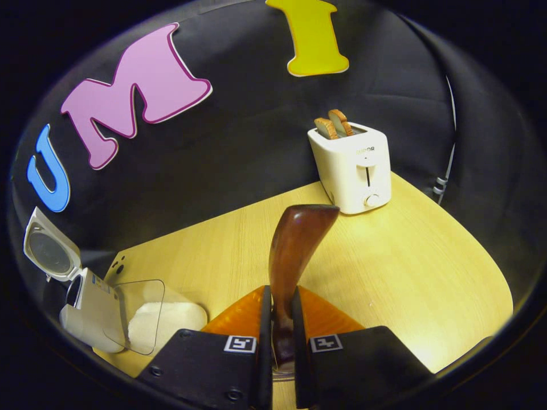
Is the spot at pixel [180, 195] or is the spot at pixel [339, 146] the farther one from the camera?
My answer is the spot at pixel [180, 195].
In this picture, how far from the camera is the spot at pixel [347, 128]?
30.7 cm.
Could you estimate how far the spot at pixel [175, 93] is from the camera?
It's about 24.2 cm away.
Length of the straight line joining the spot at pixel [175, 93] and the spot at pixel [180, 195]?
I'd say 28.4 cm.
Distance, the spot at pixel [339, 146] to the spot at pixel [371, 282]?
About 23.1 cm apart.
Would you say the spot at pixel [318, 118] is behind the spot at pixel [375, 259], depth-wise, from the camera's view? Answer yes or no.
yes
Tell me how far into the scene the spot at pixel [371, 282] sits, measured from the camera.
Its depth is about 20.3 cm.
